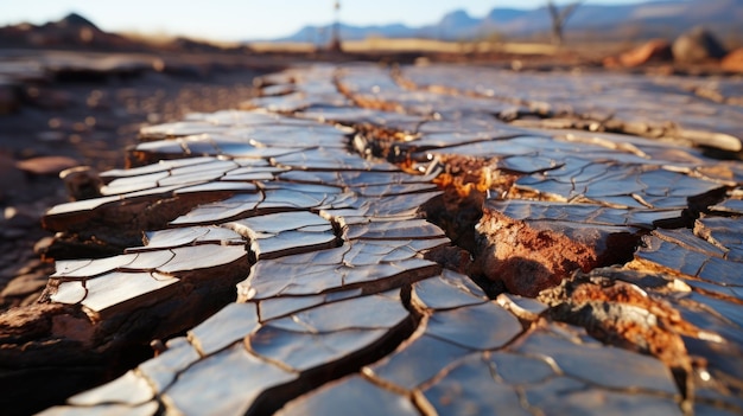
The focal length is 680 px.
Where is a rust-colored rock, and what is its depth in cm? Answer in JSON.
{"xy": [529, 255], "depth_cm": 77.0}
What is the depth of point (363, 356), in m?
0.57
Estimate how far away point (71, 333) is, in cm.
64.7
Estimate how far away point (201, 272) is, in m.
0.69
